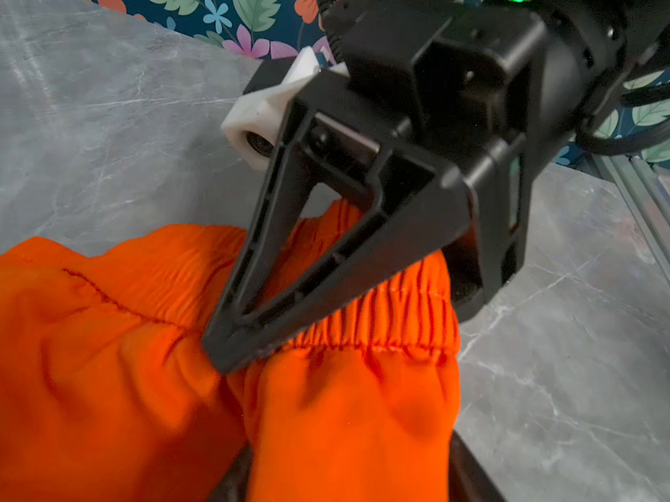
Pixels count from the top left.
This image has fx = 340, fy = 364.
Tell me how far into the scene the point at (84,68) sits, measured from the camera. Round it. around 28 cm
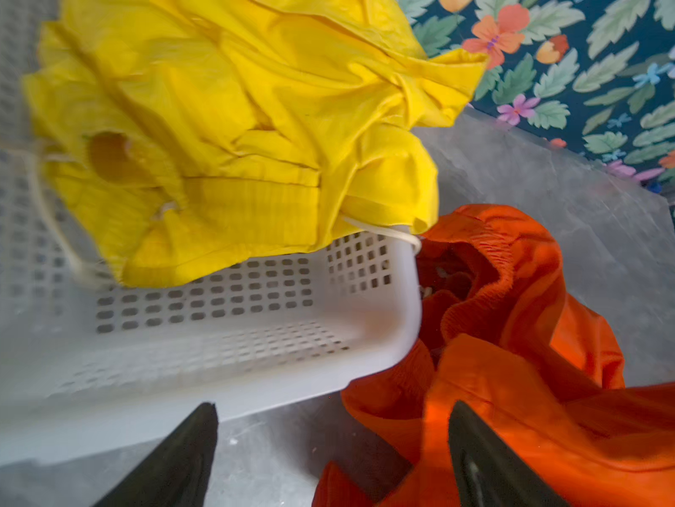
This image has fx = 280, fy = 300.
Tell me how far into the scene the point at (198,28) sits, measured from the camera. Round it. around 22 cm
